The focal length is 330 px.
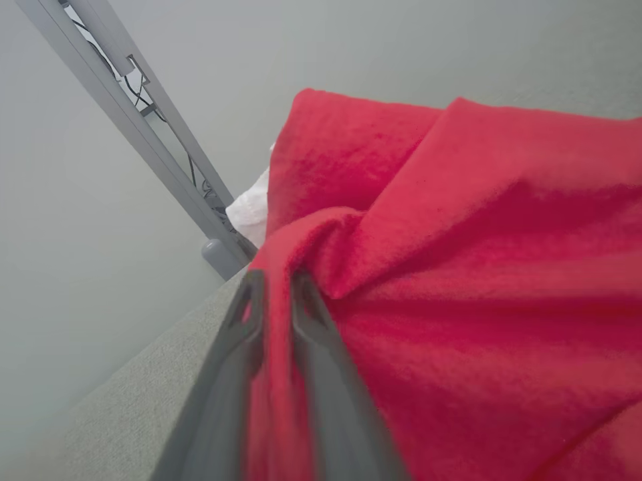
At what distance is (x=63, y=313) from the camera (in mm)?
401

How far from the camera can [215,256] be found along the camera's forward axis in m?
0.503

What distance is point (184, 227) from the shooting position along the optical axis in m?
0.453

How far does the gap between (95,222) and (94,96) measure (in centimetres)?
14.9

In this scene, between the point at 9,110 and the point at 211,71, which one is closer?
the point at 9,110

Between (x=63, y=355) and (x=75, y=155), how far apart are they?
0.959ft

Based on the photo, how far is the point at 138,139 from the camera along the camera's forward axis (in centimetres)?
36.7

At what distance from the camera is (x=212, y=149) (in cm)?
43.5

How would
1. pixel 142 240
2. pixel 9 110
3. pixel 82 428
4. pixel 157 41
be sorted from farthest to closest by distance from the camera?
pixel 142 240 > pixel 157 41 > pixel 9 110 > pixel 82 428

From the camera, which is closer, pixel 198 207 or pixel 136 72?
pixel 136 72

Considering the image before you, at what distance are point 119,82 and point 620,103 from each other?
44.5 centimetres

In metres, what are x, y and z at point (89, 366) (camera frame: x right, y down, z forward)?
(-0.347, 0.190, 0.458)

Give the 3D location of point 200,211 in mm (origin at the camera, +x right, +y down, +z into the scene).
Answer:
(-175, -42, 460)

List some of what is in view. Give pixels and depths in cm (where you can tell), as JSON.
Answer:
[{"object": "red fabric", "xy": [457, 268]}, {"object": "grey metal frame post", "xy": [136, 127], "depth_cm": 36.2}]

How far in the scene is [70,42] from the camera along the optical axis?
284 millimetres

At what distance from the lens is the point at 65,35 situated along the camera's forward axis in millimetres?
279

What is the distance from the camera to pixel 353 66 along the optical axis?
1.623 feet

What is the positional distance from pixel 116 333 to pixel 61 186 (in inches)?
9.35
